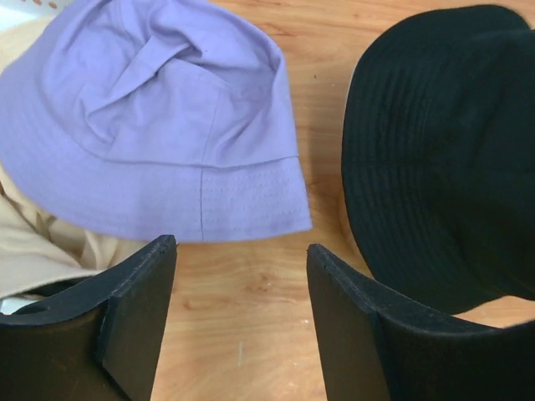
Prompt: If the black hat at (466, 131) were pushed straight toward the lavender hat at (141, 125), which way would it move from the camera's view, right or left?
Response: left

Prompt: After mirroring the image left-to-right, is the lavender hat at (141, 125) on the right or left side?
Response: right

